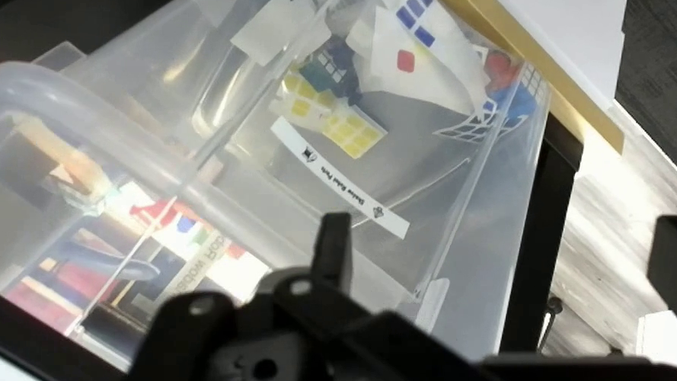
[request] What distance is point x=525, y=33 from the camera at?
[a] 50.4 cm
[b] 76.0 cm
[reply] [a] 50.4 cm
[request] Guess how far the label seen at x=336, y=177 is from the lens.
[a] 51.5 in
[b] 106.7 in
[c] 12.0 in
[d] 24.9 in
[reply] [c] 12.0 in
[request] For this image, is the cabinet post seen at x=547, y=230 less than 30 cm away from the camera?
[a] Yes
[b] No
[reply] [b] No
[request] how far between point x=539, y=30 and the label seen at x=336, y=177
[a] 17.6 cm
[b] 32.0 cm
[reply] [b] 32.0 cm
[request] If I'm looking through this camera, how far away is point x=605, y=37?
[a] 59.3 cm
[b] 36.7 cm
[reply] [a] 59.3 cm
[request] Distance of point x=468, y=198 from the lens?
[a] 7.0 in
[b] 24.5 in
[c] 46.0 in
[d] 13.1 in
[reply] [d] 13.1 in
